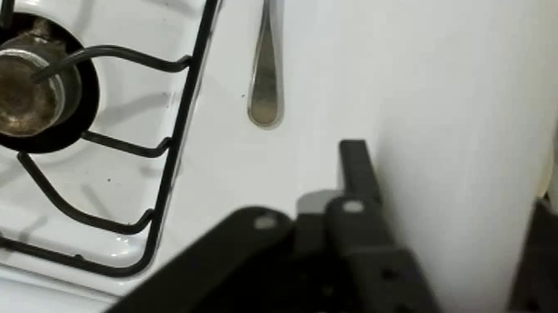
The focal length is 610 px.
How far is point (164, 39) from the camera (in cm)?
40.6
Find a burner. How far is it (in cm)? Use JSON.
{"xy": [35, 116], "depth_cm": 41.4}
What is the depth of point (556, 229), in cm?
12.0
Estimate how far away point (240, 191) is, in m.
0.415
